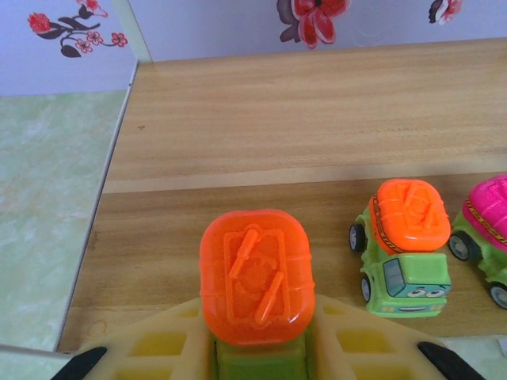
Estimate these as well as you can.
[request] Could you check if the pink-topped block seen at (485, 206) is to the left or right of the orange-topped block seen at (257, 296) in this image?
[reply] right
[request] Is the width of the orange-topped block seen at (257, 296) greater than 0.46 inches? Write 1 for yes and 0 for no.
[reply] 1
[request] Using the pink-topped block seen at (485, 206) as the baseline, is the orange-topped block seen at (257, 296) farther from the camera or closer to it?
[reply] closer
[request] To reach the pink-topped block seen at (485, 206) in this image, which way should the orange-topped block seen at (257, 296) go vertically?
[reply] up
